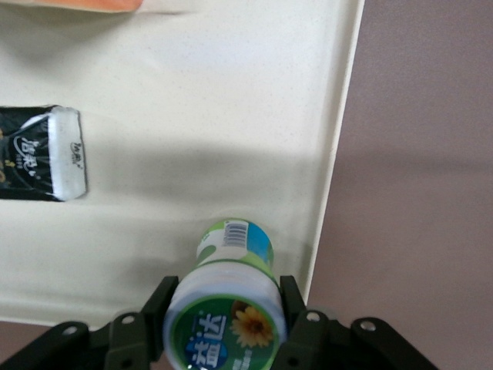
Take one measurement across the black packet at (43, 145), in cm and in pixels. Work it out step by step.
Actual size ≈ 5.2 cm
Edges: (43, 107), (43, 200)
Apparent size = 200 - 107 = 93 px
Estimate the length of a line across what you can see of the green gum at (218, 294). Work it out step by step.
Actual size ≈ 4.5 cm
Edges: (174, 294), (280, 294)
Apparent size = 280 - 174 = 106 px
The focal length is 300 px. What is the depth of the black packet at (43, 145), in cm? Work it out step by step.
Distance from the camera = focal length × actual size / apparent size = 300 × 5.2 / 93 = 16.8 cm
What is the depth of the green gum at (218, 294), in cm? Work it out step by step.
Distance from the camera = focal length × actual size / apparent size = 300 × 4.5 / 106 = 12.7 cm
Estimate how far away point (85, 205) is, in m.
0.199
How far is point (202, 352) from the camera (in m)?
0.124
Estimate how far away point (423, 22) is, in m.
0.170
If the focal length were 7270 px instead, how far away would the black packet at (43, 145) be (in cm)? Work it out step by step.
Distance from the camera = focal length × actual size / apparent size = 7270 × 5.2 / 93 = 406.5 cm
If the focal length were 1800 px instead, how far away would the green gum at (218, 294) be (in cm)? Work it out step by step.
Distance from the camera = focal length × actual size / apparent size = 1800 × 4.5 / 106 = 76.4 cm
